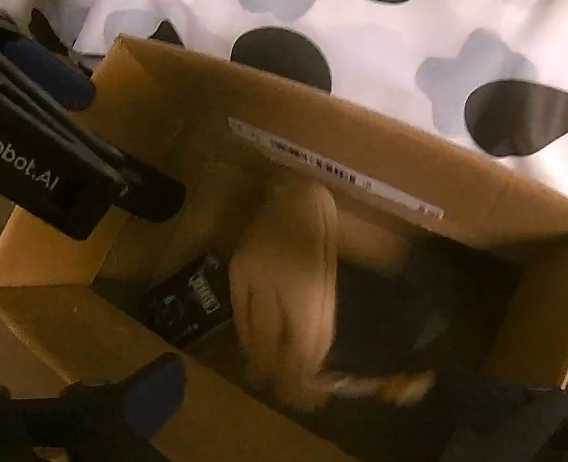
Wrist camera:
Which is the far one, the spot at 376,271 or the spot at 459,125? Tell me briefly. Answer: The spot at 376,271, by depth.
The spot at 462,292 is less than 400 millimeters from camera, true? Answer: yep
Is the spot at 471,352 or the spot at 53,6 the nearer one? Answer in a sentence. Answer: The spot at 471,352 is nearer the lens.
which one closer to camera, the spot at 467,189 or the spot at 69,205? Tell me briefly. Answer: Looks like the spot at 69,205.
